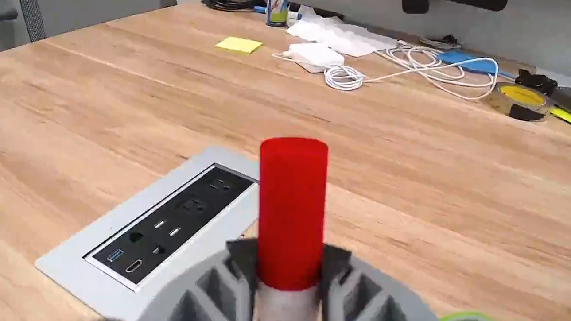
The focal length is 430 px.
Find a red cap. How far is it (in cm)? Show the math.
Position in the image: (293, 163)
Edge pixels: (290, 290), (294, 137)
Size in pixels = √((294 - 290)² + (290 - 137)²) = 153 px
Actual size ≈ 3.8 cm
Depth = focal length × actual size / size in pixels = 430 × 3.8 / 153 = 10.7 cm
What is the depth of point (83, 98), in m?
0.612
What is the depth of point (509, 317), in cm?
34.5
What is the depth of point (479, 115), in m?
0.709
